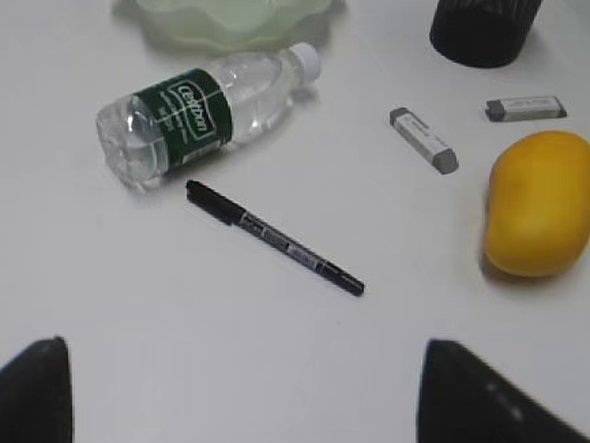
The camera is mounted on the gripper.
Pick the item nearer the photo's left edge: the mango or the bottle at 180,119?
The bottle.
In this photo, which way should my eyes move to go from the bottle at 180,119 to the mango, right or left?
Right.
